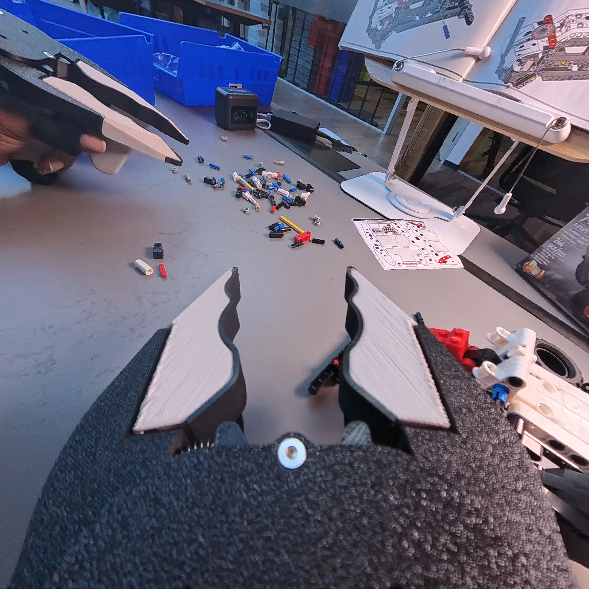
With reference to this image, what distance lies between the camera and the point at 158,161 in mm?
355

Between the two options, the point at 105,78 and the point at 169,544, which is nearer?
the point at 169,544

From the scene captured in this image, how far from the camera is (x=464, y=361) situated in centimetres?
13.4

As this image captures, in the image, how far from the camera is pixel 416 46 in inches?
12.10

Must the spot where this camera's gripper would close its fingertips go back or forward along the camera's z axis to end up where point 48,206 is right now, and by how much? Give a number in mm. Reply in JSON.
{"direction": "forward", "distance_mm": 97}

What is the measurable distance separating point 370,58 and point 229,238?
1.086 ft

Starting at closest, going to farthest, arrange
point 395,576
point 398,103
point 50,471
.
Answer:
point 395,576 < point 50,471 < point 398,103

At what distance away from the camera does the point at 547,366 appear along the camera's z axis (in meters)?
0.24

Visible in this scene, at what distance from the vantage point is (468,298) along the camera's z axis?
30.1 cm

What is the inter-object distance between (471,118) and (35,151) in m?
0.48

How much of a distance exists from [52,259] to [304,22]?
5.87 metres

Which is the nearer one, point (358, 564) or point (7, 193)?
point (358, 564)

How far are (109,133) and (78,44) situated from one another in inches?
8.24

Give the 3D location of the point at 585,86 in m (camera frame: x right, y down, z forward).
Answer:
(0.287, -0.205, 0.243)

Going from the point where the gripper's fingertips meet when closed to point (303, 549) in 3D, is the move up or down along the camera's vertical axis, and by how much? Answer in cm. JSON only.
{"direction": "down", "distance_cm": 5.5}

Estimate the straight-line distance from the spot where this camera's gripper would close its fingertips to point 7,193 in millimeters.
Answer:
316

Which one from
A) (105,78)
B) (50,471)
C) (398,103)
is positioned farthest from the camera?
(398,103)

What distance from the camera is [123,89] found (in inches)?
9.73

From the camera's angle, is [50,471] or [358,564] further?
[50,471]

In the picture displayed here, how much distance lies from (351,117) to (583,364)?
4.69m

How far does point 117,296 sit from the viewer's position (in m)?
0.20

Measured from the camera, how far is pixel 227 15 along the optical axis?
2.46 metres

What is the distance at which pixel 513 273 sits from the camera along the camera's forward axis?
363 mm

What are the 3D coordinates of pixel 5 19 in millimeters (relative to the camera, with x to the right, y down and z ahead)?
(-226, -215, 193)

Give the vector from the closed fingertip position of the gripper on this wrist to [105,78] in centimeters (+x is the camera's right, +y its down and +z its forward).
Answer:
(-18.3, -19.5, 8.6)

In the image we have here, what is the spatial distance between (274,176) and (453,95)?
248 millimetres

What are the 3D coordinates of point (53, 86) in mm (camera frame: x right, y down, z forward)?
(-185, -160, 190)
